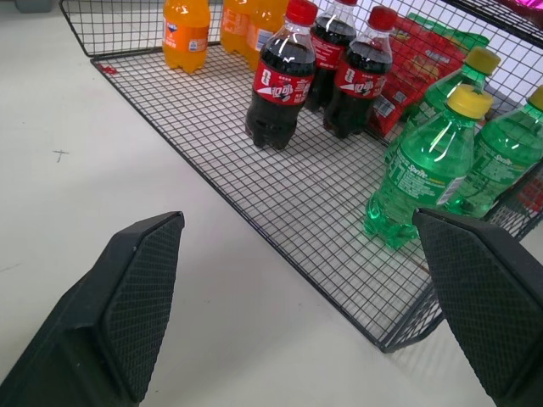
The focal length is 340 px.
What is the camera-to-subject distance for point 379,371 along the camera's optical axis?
234 millimetres

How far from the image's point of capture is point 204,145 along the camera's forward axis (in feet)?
1.218

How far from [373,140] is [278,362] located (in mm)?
336

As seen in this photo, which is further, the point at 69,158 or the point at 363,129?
the point at 363,129

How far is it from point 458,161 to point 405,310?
13.0cm

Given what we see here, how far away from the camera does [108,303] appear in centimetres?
6.1

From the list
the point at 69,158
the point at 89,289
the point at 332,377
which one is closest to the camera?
the point at 89,289

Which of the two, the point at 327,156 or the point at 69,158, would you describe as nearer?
the point at 69,158

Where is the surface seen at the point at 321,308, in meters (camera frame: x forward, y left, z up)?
(0.260, -0.044, -0.081)

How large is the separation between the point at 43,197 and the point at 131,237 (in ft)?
0.818

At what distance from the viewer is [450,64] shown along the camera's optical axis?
0.446 m

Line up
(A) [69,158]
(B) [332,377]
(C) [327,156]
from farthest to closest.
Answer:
(C) [327,156] > (A) [69,158] > (B) [332,377]

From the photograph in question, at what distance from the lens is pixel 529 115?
299 mm

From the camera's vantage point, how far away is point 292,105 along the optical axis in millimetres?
381

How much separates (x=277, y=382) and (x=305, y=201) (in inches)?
6.97

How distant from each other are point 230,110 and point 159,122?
9.5cm

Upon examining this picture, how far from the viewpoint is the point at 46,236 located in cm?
24.9

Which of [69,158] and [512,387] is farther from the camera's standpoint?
[69,158]

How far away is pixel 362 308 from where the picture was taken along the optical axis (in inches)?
10.66

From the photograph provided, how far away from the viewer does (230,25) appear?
51.8cm

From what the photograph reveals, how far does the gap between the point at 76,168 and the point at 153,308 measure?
276mm

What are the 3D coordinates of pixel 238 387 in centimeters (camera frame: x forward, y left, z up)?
(20.7, 1.7, -11.4)

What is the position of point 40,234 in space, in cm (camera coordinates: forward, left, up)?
(24.9, 16.9, -2.3)
